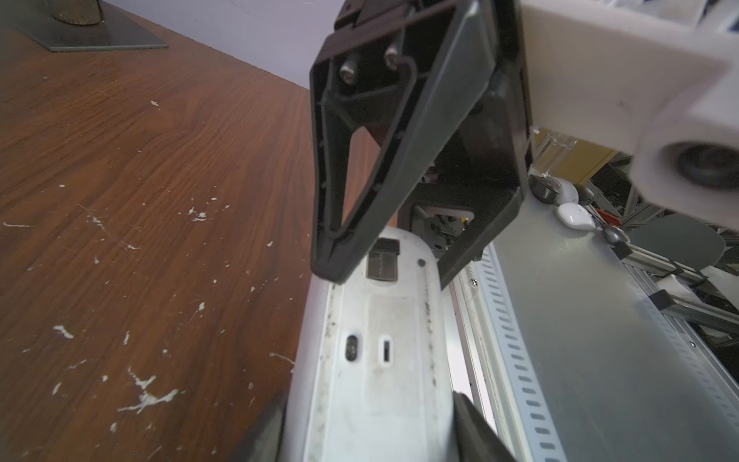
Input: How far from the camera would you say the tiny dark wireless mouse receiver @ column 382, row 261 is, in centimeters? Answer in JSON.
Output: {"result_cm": 11.2}
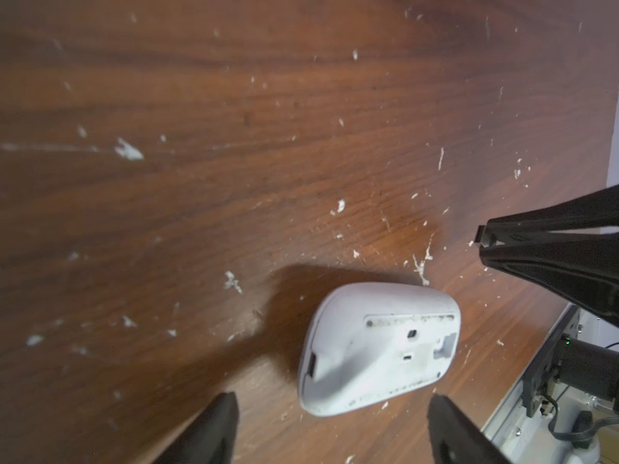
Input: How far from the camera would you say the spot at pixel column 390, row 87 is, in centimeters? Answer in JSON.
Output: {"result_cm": 13.8}
